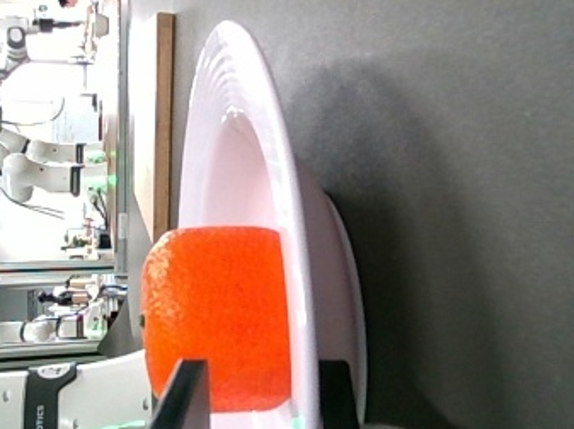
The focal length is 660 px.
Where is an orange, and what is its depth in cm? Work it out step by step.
Location: (217, 310)
Edge pixels: (216, 227), (216, 411)
Size in pixels = 411 − 227 = 184 px
Real size ≈ 5.9 cm
Depth = focal length × real size / size in pixels = 660 × 5.9 / 184 = 21.2 cm
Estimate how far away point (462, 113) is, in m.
0.14
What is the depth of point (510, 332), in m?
0.13
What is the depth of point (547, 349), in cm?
11.8
